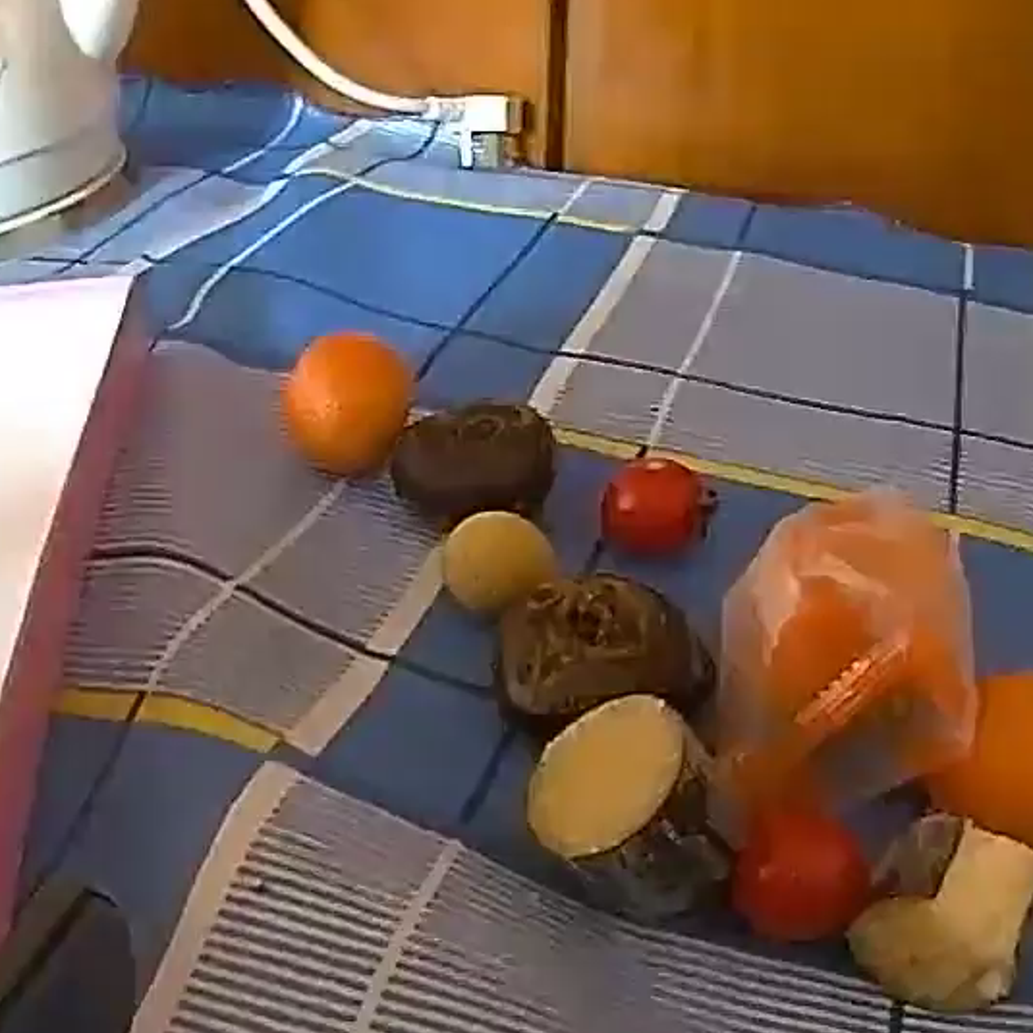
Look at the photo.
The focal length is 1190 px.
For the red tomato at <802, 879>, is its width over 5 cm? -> no
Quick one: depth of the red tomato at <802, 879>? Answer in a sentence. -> The distance from the camera to the red tomato at <802, 879> is 21.6 cm.
